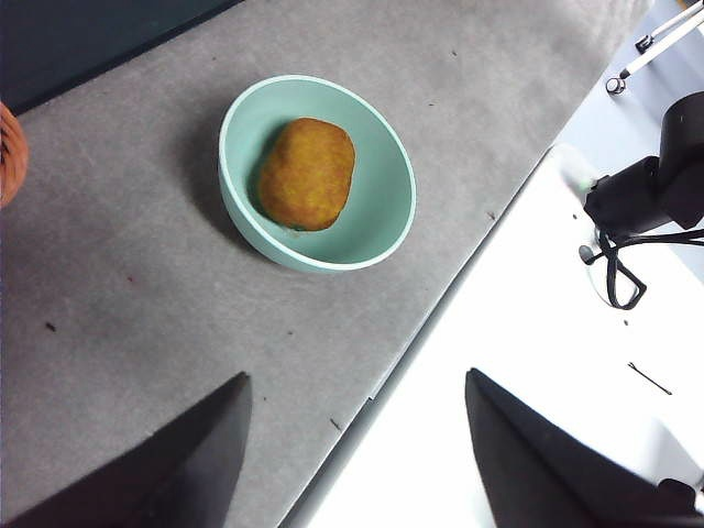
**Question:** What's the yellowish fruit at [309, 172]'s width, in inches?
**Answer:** About 2.1 in

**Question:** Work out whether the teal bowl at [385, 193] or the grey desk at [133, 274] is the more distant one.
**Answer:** The teal bowl

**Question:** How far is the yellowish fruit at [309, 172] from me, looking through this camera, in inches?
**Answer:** About 11.3 in

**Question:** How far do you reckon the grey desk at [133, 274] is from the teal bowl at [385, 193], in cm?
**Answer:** About 15.7 cm

